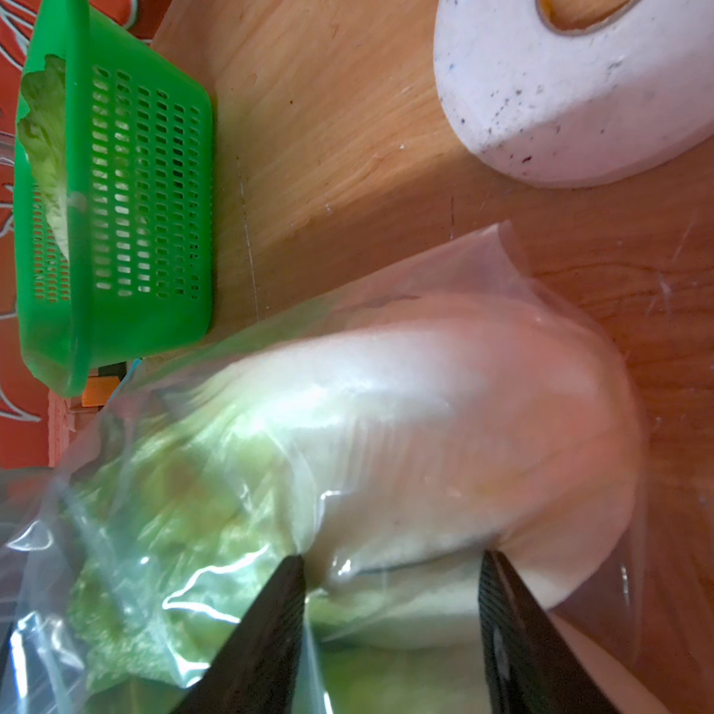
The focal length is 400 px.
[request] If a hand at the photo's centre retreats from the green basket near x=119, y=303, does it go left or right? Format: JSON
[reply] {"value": "right"}
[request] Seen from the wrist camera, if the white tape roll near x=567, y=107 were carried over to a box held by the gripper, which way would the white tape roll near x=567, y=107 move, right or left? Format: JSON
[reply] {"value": "left"}
